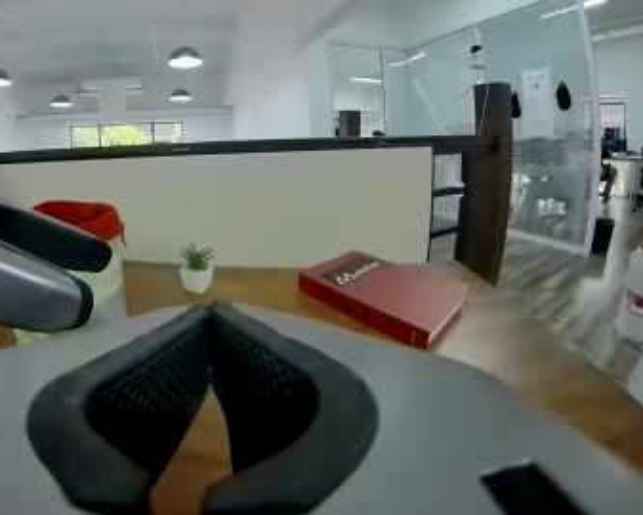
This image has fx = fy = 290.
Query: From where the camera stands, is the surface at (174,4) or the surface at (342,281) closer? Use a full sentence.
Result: Between the surface at (342,281) and the surface at (174,4), the nearer to the camera turns out to be the surface at (342,281).
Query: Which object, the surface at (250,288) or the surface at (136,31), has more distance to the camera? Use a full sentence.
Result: Between the surface at (250,288) and the surface at (136,31), the greater distance from the camera belongs to the surface at (136,31).
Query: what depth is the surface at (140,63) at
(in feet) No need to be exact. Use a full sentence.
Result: In this image, the depth of the surface at (140,63) is roughly 13 ft.
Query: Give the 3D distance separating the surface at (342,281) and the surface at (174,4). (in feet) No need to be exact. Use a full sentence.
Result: The real-world distance between the surface at (342,281) and the surface at (174,4) is approximately 16 ft.
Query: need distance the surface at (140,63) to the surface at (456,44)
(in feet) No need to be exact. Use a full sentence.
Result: The distance from the surface at (140,63) to the surface at (456,44) is 18 ft.
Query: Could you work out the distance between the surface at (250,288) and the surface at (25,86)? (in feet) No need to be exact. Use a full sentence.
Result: distance from the surface at (250,288) to the surface at (25,86) is roughly 22 ft
